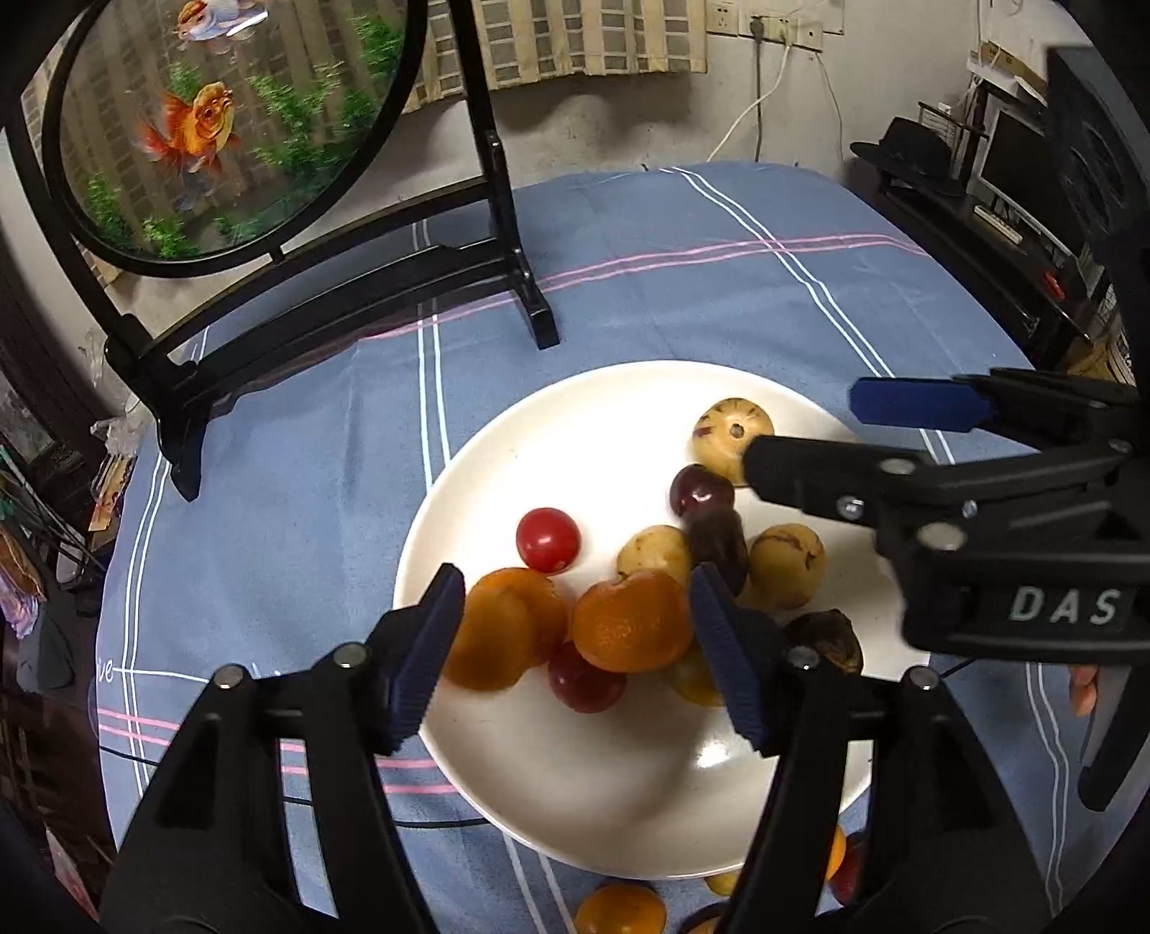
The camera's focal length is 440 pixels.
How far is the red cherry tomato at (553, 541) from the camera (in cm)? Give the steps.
Real size ≈ 3.0 cm
Edges: (516, 541), (581, 541)
Size in the image = 581 − 516 = 65 px
Distance = focal length × real size / size in the image = 440 × 3.0 / 65 = 20.3 cm
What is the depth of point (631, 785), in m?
0.15
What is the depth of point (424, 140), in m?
0.70
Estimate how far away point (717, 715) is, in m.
0.17
